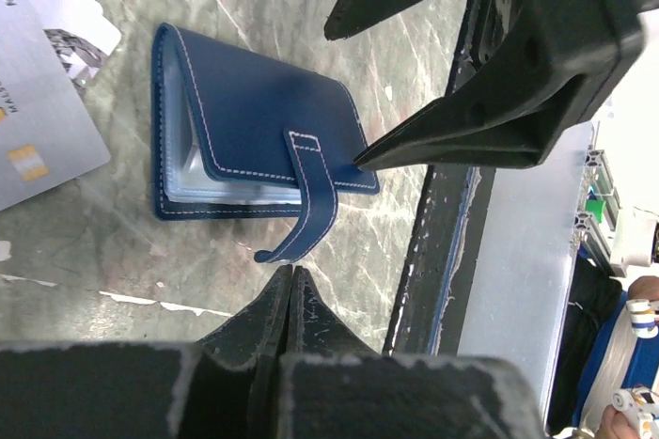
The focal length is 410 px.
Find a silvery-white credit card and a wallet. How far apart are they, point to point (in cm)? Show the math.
Silvery-white credit card: pixel (9, 141), depth ≈ 13.8 cm
Wallet: pixel (258, 138), depth ≈ 16.2 cm
Difference in the image plane ≈ 8.3 cm
Depth difference = 16.2 - 13.8 = 2.4 cm
Total distance = √(difference in the image plane² + depth difference²) = √(8.3² + 2.4²) = 8.6 cm
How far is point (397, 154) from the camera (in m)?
0.179
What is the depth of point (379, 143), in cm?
17.9
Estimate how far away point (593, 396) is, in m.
0.861
